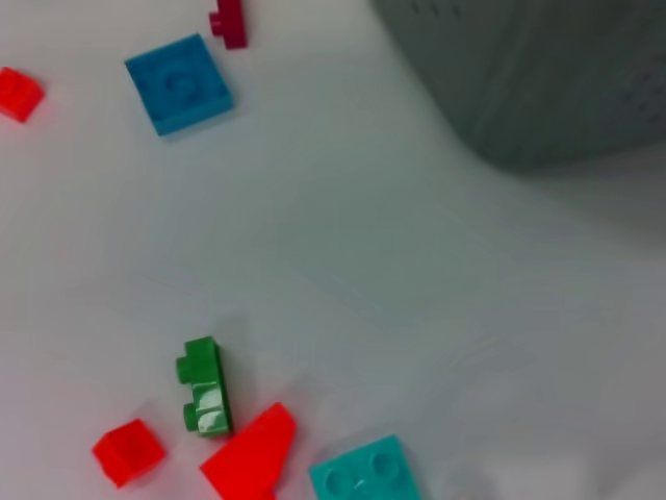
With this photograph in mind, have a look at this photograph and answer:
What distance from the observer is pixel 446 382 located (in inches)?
8.71

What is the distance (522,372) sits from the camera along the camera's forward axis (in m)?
0.223

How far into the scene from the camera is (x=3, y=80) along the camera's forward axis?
0.247m

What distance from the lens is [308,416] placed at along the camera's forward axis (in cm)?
21.7

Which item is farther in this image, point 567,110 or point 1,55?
point 1,55

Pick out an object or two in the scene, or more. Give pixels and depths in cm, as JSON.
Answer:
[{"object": "red wedge", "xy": [250, 458], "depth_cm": 20.2}, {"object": "blue block", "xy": [179, 83], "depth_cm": 24.9}, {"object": "bin", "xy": [541, 73], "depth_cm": 18.7}, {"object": "teal block", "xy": [364, 477], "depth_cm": 20.3}, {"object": "green block", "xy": [204, 386], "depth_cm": 20.7}]

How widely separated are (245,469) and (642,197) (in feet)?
0.591

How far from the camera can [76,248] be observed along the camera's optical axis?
236mm

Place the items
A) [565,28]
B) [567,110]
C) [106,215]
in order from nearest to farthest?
1. [565,28]
2. [567,110]
3. [106,215]

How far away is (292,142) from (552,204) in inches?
4.12

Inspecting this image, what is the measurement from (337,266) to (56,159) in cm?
11.7

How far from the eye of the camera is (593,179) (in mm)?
250

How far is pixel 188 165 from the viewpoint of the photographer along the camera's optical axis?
248 mm

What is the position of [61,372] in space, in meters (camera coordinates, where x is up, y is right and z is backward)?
(-0.041, -0.096, -0.220)

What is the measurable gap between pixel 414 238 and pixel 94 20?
0.164 m

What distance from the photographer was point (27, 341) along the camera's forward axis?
22.4 centimetres

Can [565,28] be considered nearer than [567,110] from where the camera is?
Yes

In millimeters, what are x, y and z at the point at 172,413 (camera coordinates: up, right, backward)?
(-54, -57, -216)
